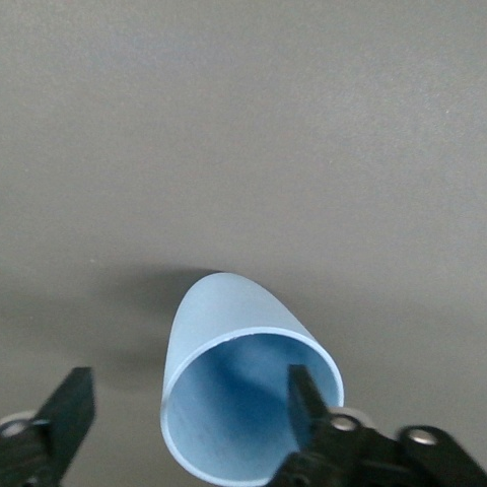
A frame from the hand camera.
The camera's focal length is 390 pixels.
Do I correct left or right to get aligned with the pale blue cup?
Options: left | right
right

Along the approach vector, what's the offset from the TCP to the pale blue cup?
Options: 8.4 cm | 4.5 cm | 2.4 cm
2.4 cm

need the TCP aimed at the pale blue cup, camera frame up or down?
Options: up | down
down

